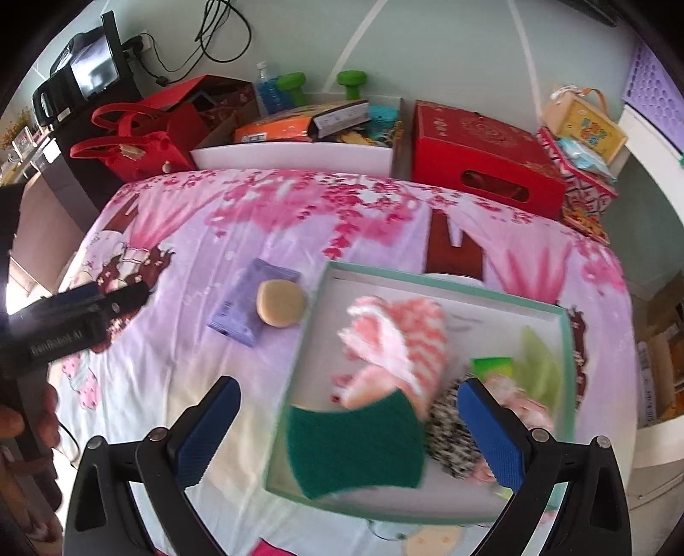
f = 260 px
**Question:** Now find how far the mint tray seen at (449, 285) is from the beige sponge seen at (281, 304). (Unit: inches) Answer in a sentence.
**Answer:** The straight-line distance between the beige sponge seen at (281, 304) and the mint tray seen at (449, 285) is 6.8 in.

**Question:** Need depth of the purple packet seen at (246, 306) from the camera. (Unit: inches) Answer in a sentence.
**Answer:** The purple packet seen at (246, 306) is at a depth of 10.0 in.

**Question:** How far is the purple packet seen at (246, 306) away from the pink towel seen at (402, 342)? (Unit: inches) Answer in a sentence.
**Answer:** The purple packet seen at (246, 306) and the pink towel seen at (402, 342) are 6.4 in apart.

